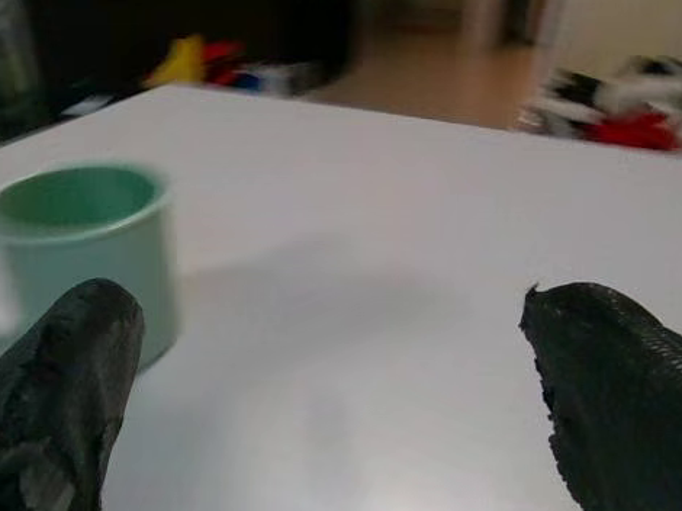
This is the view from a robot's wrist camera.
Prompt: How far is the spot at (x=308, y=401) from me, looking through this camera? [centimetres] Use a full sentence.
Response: In camera coordinates, the spot at (x=308, y=401) has a depth of 25.9 cm.

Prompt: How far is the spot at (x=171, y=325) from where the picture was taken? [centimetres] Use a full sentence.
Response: Measured from the camera, the spot at (x=171, y=325) is 28.8 cm away.

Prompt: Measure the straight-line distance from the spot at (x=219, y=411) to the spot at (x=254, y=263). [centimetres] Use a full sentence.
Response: The spot at (x=254, y=263) lies at a distance from the spot at (x=219, y=411) of about 11.7 cm.

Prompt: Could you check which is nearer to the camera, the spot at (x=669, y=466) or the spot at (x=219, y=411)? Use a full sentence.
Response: Between the spot at (x=669, y=466) and the spot at (x=219, y=411), the one that comes first in depth is the spot at (x=669, y=466).

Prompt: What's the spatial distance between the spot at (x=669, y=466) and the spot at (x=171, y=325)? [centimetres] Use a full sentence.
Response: As the crow flies, the spot at (x=669, y=466) to the spot at (x=171, y=325) is 25.0 cm.

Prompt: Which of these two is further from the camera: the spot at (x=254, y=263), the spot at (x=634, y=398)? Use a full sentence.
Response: Comparing how far the spot at (x=254, y=263) and the spot at (x=634, y=398) are from the camera, the farther is the spot at (x=254, y=263).

